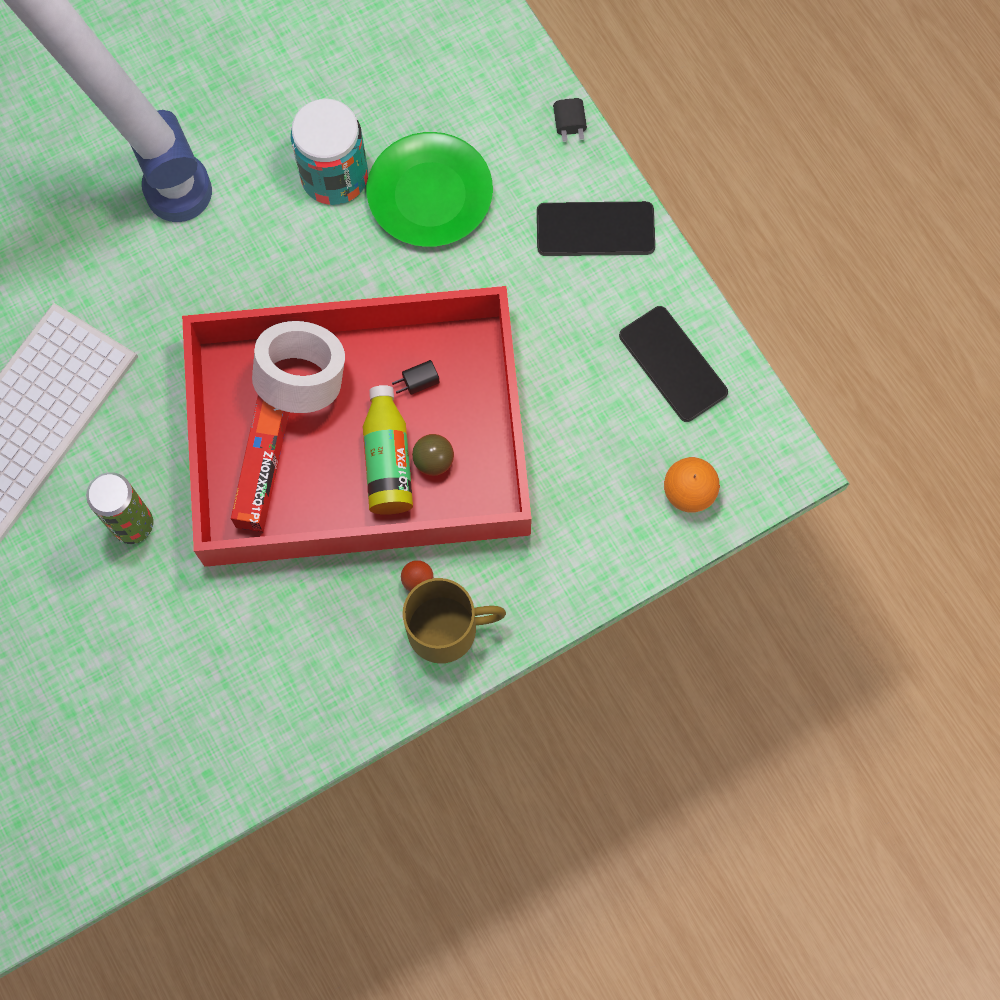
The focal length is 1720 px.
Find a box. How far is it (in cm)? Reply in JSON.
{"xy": [259, 467], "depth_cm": 208.0}
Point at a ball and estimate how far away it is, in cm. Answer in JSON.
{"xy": [433, 454], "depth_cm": 207.8}
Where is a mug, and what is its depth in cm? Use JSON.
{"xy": [444, 619], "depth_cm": 207.0}
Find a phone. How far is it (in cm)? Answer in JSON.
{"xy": [673, 363], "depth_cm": 215.7}
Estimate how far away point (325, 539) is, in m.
2.03
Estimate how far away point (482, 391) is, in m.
2.15
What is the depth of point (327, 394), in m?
2.08
